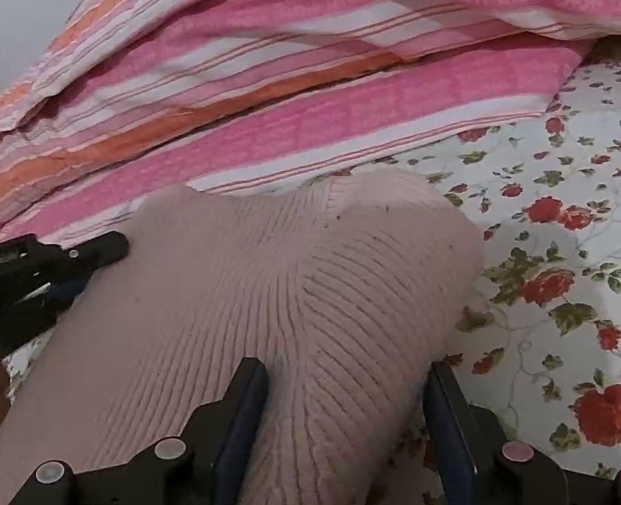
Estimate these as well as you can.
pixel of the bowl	no bowl in view
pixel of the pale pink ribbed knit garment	column 271, row 319
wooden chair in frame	no
